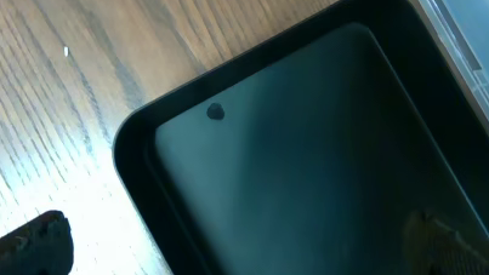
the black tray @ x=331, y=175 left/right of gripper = Right.
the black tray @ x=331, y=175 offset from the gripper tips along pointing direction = 5.3 in.
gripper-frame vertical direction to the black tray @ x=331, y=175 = Down.
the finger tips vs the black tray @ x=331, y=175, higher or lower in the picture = Lower.
